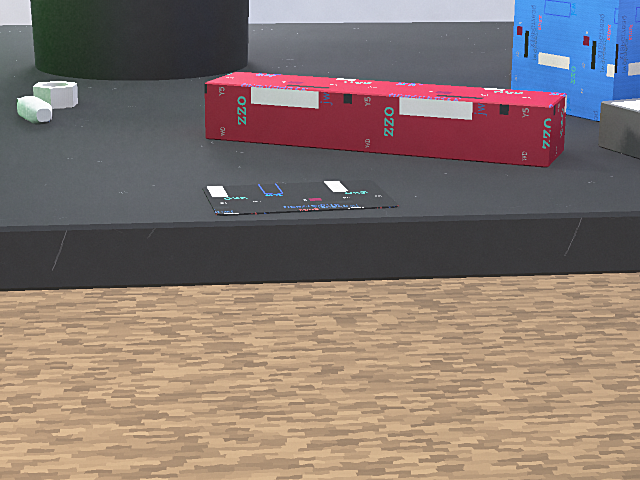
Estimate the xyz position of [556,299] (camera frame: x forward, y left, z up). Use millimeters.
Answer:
(3363, -591, -149)

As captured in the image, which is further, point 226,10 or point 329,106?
point 226,10

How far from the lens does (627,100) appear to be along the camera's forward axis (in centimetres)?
75.7

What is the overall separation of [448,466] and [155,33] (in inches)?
63.36

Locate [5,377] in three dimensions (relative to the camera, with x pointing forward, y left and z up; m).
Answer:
(2.837, 0.663, -0.290)

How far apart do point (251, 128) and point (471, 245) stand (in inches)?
7.63

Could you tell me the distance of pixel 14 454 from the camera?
8.112ft

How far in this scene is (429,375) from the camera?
286.4 cm

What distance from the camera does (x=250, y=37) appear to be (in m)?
1.214

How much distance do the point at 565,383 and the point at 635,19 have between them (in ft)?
6.825

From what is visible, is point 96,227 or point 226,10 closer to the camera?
point 96,227

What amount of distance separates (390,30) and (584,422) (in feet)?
5.041

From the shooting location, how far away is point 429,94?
73.2cm

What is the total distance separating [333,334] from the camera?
3.106m

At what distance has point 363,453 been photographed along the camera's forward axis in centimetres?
248.7

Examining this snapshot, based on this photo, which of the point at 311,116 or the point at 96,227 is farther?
the point at 311,116

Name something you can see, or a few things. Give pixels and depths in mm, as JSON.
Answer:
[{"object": "box", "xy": [388, 117], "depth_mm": 733}, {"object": "plug", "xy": [34, 110], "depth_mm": 808}]

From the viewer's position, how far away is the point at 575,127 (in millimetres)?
817
